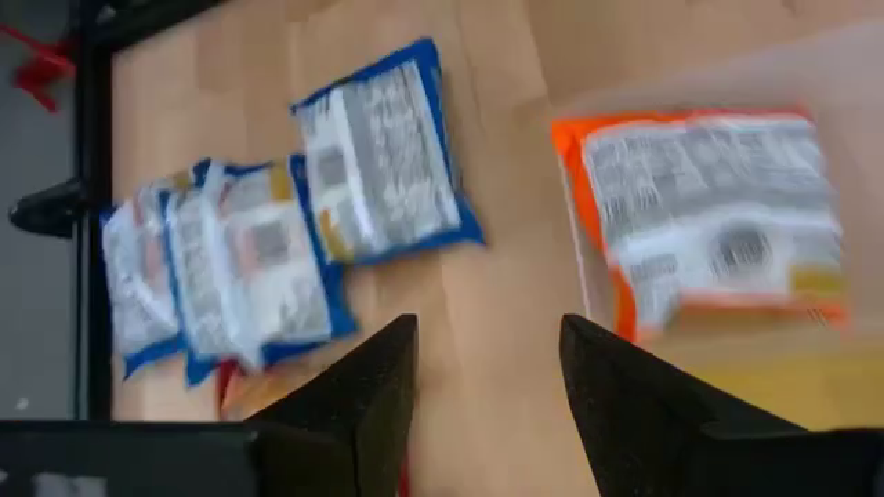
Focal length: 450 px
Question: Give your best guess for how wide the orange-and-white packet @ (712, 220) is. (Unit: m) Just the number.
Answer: 0.11

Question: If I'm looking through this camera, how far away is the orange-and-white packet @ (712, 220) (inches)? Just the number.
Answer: 7

